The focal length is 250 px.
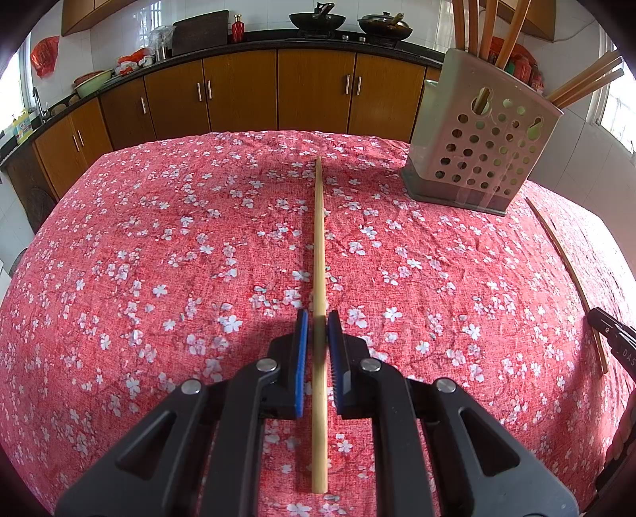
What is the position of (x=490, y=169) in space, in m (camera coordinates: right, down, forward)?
(0.165, -0.086, 0.178)

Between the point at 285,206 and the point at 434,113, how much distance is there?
0.493ft

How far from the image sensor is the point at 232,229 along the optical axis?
6.92 inches

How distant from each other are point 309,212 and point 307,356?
114mm

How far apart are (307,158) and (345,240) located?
12.3cm

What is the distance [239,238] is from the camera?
170 mm

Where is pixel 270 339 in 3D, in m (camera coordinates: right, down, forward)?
(-0.026, 0.043, 0.127)

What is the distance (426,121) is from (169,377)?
267 mm

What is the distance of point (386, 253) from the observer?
0.170 meters

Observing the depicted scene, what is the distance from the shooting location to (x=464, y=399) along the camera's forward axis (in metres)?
0.057

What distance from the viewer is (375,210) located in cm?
20.0

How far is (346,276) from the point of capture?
0.155 m

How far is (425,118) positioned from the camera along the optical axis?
0.580ft

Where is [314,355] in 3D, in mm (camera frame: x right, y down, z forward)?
(-1, 49, 117)

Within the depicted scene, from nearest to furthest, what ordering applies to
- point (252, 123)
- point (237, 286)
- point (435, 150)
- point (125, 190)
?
point (237, 286) < point (435, 150) < point (125, 190) < point (252, 123)

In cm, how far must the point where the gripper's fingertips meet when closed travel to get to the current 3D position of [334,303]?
1.8

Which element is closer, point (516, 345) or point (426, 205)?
point (516, 345)

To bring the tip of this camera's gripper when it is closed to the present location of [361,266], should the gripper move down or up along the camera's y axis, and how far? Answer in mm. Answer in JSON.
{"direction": "up", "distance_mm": 30}

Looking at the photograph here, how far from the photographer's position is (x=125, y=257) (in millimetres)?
152

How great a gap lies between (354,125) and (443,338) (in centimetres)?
134.4

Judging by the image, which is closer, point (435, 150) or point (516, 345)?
point (516, 345)

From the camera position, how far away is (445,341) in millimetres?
128

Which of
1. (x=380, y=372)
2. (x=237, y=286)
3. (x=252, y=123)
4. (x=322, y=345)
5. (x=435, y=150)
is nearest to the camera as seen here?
(x=380, y=372)

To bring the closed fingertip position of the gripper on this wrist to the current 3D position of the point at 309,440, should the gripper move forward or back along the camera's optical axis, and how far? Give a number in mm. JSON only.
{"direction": "back", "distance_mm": 37}

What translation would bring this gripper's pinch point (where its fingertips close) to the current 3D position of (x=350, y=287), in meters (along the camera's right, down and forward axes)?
(0.021, -0.018, 0.019)

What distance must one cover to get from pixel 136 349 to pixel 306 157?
0.237 m

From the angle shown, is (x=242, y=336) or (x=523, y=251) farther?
(x=523, y=251)
